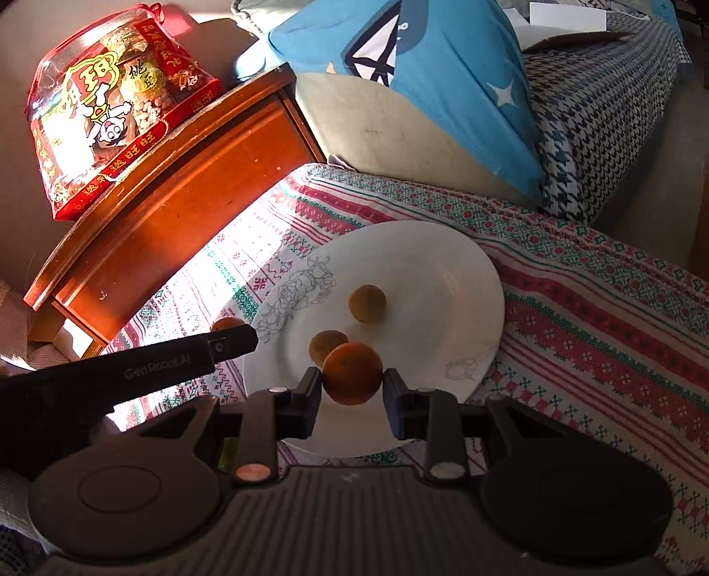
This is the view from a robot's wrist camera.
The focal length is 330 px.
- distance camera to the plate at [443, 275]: 235 mm
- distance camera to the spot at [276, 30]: 314 mm
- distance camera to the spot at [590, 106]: 283 mm
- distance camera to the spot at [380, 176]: 366 mm
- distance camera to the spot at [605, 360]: 146 mm
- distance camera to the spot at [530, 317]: 184 mm
